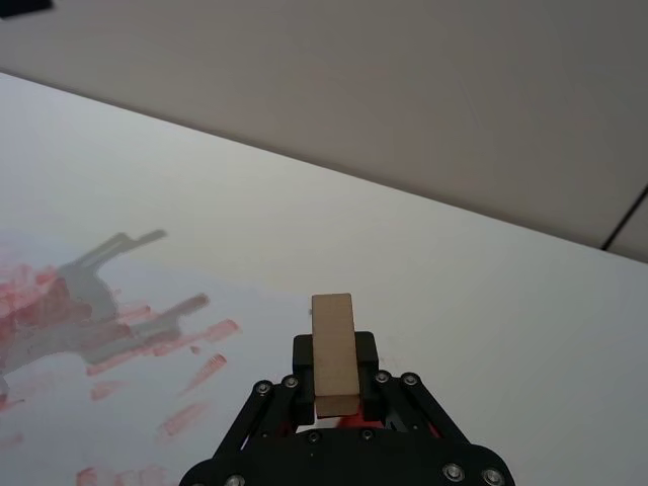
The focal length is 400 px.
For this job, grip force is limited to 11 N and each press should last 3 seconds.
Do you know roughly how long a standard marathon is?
About 42.2 kilometres
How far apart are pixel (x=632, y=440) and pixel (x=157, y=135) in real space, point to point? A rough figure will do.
18 inches
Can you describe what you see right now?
I see a black gripper with a tan block at its tip, over a white surface with red smears and a grey shadow on the left.
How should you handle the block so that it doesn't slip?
Keep a firm, steady grip on its sides and move it slowly.
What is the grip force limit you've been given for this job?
The grip force limit is 11 N.
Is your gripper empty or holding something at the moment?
It is holding something.
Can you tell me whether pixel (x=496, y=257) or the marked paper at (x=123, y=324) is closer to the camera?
the marked paper at (x=123, y=324)
